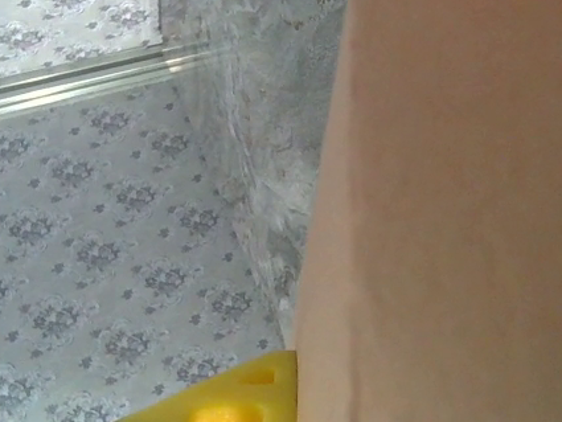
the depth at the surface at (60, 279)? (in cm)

62.5

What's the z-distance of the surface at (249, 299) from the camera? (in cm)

65.1

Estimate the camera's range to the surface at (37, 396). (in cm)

58.1

